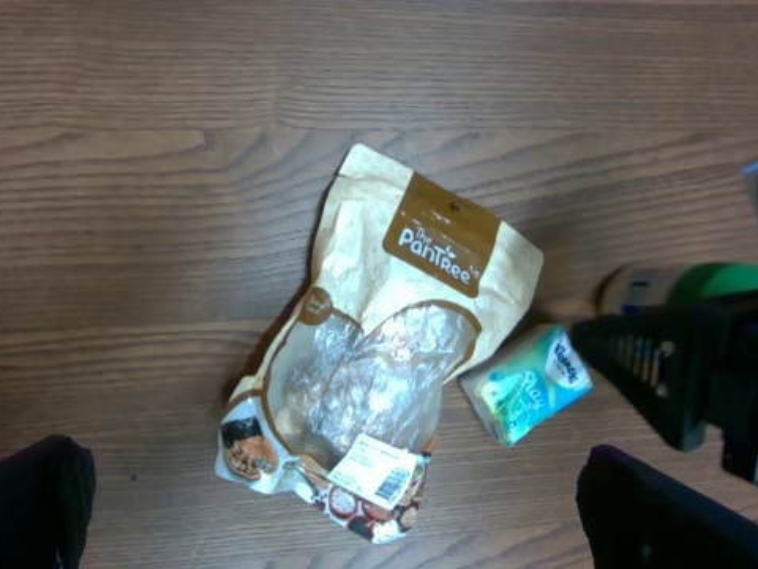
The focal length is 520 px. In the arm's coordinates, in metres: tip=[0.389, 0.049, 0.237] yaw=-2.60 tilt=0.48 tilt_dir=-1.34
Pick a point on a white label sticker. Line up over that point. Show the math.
White label sticker: pixel (373, 471)
Going straight down, the gripper lands at: (275, 340)
Gap right in the picture ≈ 0.061 m
Gap up in the picture ≈ -0.080 m
Picture right, in the arm's axes = (cos(yaw), sin(yaw)) = (cos(-2.60), sin(-2.60)) = (-0.857, -0.516)
Picture up, in the arm's axes = (-sin(yaw), cos(yaw)) = (0.516, -0.857)
Move = gap right * picture right + gap up * picture up = 0.061 * (-0.857, -0.516) + (-0.080) * (0.516, -0.857) = (-0.094, 0.037) m
New position = tip + move = (0.389, 0.049) + (-0.094, 0.037) = (0.295, 0.086) m
Length of the move = sqrt((-0.094)^2 + 0.037^2) = 0.101 m
Lined up to begin with (within 0.02 m)? 0.101 >= 0.02, so no
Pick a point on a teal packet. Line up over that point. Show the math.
Teal packet: pixel (531, 380)
Going straight down, the gripper lands at: (275, 340)
Gap right in the picture ≈ 0.164 m
Gap up in the picture ≈ -0.026 m
Picture right, in the arm's axes = (cos(yaw), sin(yaw)) = (cos(-2.60), sin(-2.60)) = (-0.857, -0.516)
Picture up, in the arm's axes = (-sin(yaw), cos(yaw)) = (0.516, -0.857)
Move = gap right * picture right + gap up * picture up = 0.164 * (-0.857, -0.516) + (-0.026) * (0.516, -0.857) = (-0.154, -0.062) m
New position = tip + move = (0.389, 0.049) + (-0.154, -0.062) = (0.235, -0.013) m
Length of the move = sqrt((-0.154)^2 + (-0.062)^2) = 0.166 m
Lined up to begin with (within 0.02 m)? 0.166 >= 0.02, so no
